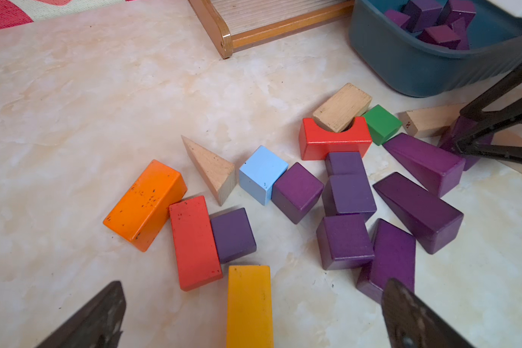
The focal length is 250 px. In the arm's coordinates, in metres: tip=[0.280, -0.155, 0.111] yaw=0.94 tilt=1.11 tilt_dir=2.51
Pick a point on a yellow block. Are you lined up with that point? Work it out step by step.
Yellow block: at (250, 342)
Going straight down, the gripper lands at: (252, 314)
Offset right in the picture: about -0.001 m
Offset up in the picture: about -0.014 m
Picture right, in the arm's axes = (cos(yaw), sin(yaw)) = (cos(0.94), sin(0.94)) = (0.590, 0.808)
Picture up, in the arm's axes = (-sin(yaw), cos(yaw)) = (-0.808, 0.590)
Move = offset right * picture right + offset up * picture up = -0.001 * (0.590, 0.808) + (-0.014) * (-0.808, 0.590) = (0.011, -0.009) m
New position = tip + move = (0.280, -0.155) + (0.011, -0.009) = (0.291, -0.164) m
Distance to move = sqrt(0.011^2 + (-0.009)^2) = 0.014 m
Lined up (within 0.02 m)? 0.014 < 0.02, so yes
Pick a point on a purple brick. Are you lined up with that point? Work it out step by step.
Purple brick: at (432, 220)
Going straight down, the gripper lands at: (252, 314)
Offset right in the picture: about 0.136 m
Offset up in the picture: about 0.054 m
Picture right, in the arm's axes = (cos(yaw), sin(yaw)) = (cos(0.94), sin(0.94)) = (0.590, 0.808)
Picture up, in the arm's axes = (-sin(yaw), cos(yaw)) = (-0.808, 0.590)
Move = offset right * picture right + offset up * picture up = 0.136 * (0.590, 0.808) + 0.054 * (-0.808, 0.590) = (0.037, 0.142) m
New position = tip + move = (0.280, -0.155) + (0.037, 0.142) = (0.317, -0.013) m
Distance to move = sqrt(0.037^2 + 0.142^2) = 0.147 m
Lined up (within 0.02 m)? 0.147 >= 0.02, so no
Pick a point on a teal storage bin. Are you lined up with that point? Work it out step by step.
Teal storage bin: at (422, 69)
Going straight down, the gripper lands at: (252, 314)
Offset right in the picture: about 0.171 m
Offset up in the picture: about 0.189 m
Picture right, in the arm's axes = (cos(yaw), sin(yaw)) = (cos(0.94), sin(0.94)) = (0.590, 0.808)
Picture up, in the arm's axes = (-sin(yaw), cos(yaw)) = (-0.808, 0.590)
Move = offset right * picture right + offset up * picture up = 0.171 * (0.590, 0.808) + 0.189 * (-0.808, 0.590) = (-0.052, 0.250) m
New position = tip + move = (0.280, -0.155) + (-0.052, 0.250) = (0.228, 0.095) m
Distance to move = sqrt((-0.052)^2 + 0.250^2) = 0.255 m
Lined up (within 0.02 m)? 0.255 >= 0.02, so no
